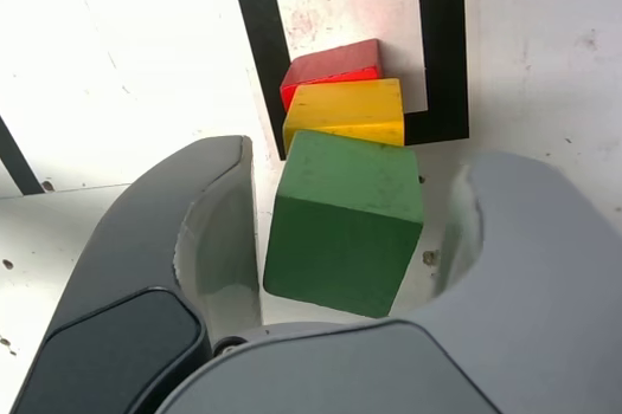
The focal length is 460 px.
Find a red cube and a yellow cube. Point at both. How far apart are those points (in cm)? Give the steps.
Red cube: at (354, 62), depth ≈ 19.4 cm
Yellow cube: at (358, 109), depth ≈ 16.3 cm
Gap in the image plane ≈ 2.6 cm
Depth gap = 19.4 - 16.3 = 3.1 cm
Distance = √(gap in the image plane² + depth gap²) = √(2.6² + 3.1²) = 4.0 cm
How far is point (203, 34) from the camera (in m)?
0.231
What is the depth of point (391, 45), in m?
0.213
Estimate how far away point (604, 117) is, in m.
0.209
